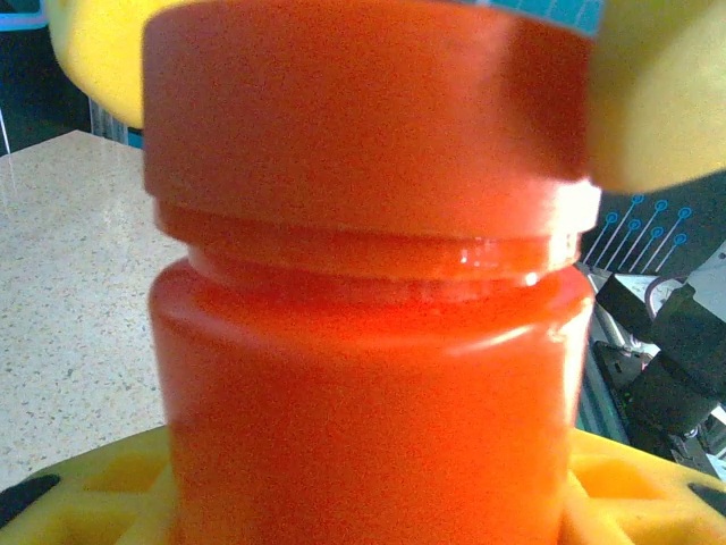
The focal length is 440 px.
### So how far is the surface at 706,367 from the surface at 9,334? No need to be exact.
around 56 centimeters

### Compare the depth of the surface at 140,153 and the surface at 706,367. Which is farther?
the surface at 140,153

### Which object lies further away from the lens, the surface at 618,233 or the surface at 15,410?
the surface at 618,233

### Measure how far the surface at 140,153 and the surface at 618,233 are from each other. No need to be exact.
around 73 centimeters

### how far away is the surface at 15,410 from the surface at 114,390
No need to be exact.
around 6 centimeters

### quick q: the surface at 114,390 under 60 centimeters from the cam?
yes

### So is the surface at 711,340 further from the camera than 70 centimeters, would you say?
no

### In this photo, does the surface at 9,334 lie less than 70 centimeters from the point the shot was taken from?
yes

